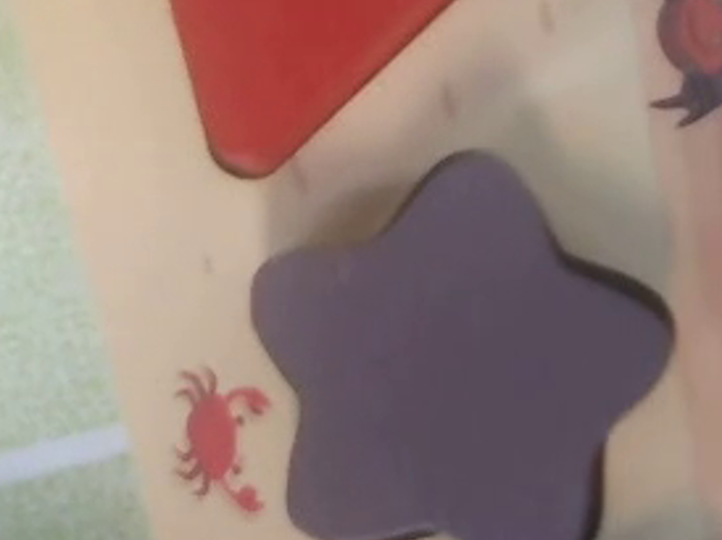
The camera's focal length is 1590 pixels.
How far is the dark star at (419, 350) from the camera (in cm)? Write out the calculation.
True size ~ 3.3 cm
Endpoints: (257, 332), (660, 378)
Size in pixels = sqrt((660 - 257)**2 + (378 - 332)**2) = 406 px
Distance = focal length * true size / size in pixels = 1590 * 3.3 / 406 = 12.9 cm
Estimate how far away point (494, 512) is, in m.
0.131
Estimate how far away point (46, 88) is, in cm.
13.6
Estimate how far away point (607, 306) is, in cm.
12.9
